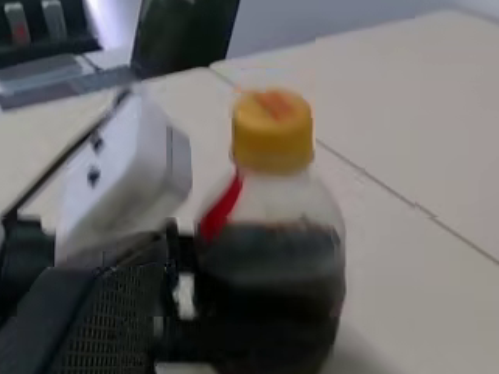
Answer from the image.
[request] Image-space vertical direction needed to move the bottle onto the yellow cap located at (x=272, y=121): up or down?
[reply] Up.
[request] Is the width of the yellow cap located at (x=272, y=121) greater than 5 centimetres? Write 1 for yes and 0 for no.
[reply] 0
